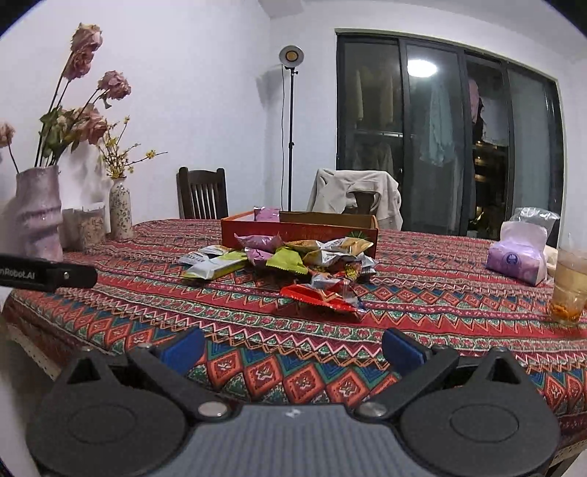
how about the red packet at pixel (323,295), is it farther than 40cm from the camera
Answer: no
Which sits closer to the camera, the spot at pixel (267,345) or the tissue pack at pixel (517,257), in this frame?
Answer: Closer: the spot at pixel (267,345)
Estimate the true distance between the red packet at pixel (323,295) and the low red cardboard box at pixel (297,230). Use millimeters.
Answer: approx 238mm
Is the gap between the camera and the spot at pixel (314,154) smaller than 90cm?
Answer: no
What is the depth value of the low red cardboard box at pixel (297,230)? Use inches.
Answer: Estimated at 20.9in.
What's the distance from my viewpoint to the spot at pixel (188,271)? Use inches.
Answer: The spot at pixel (188,271) sits about 16.5in away.
